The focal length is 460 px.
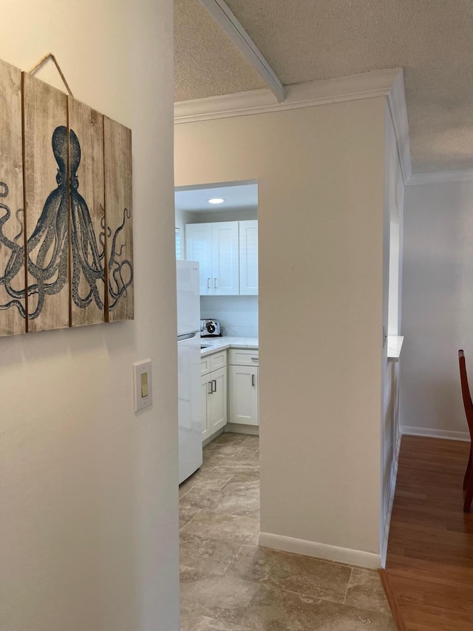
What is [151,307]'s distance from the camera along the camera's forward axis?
1.20 m

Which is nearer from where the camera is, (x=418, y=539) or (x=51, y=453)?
(x=51, y=453)

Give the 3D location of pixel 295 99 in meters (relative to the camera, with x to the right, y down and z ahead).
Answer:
(0.30, -1.10, 2.38)

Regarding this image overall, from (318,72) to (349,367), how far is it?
4.74 feet

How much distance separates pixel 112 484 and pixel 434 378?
405 centimetres

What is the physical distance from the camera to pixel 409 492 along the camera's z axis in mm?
3309

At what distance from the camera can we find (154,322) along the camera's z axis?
3.97 ft

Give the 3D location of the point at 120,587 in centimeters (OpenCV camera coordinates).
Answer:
(-27, 63, 108)

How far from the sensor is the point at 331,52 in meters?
1.99

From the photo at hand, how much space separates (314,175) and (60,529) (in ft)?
6.67

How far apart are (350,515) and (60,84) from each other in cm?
235

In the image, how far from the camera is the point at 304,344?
98.0 inches

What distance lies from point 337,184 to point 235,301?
3207mm

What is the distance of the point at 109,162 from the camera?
96 centimetres

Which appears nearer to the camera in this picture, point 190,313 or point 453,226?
point 190,313

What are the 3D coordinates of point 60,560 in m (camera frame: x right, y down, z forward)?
(-0.34, 0.47, 0.88)

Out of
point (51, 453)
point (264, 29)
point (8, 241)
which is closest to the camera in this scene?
point (8, 241)

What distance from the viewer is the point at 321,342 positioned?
2455mm

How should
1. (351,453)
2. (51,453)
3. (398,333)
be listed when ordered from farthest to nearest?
(398,333) > (351,453) > (51,453)

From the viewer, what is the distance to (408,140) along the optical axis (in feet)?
10.6

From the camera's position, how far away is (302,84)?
232 cm

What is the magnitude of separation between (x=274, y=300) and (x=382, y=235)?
0.65m

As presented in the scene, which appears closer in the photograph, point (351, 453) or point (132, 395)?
point (132, 395)
